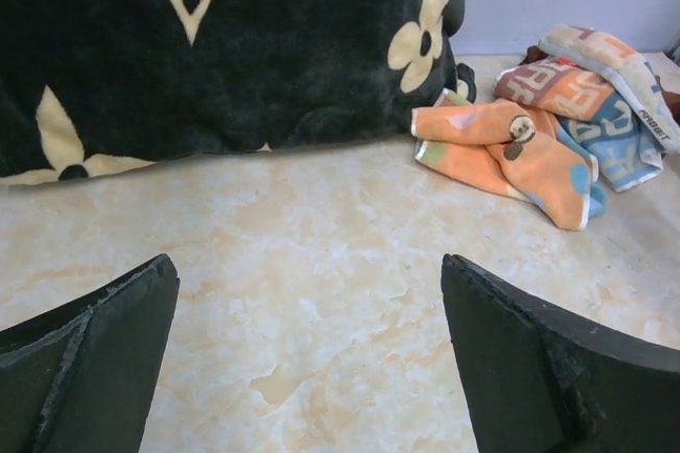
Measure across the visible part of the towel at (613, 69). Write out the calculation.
Actual size ~ 19.5 cm
Endpoints: (558, 25), (672, 118)
Size in the image = sqrt((672 - 558)**2 + (118 - 25)**2) = 147 px
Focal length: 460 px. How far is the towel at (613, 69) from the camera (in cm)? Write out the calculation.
Distance = focal length * actual size / size in the image = 460 * 19.5 / 147 = 61.0 cm
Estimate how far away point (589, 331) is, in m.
0.086
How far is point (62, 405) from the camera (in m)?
0.080
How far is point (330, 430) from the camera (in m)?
0.354
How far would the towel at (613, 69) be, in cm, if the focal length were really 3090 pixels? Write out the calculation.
Distance = focal length * actual size / size in the image = 3090 * 19.5 / 147 = 409.9 cm
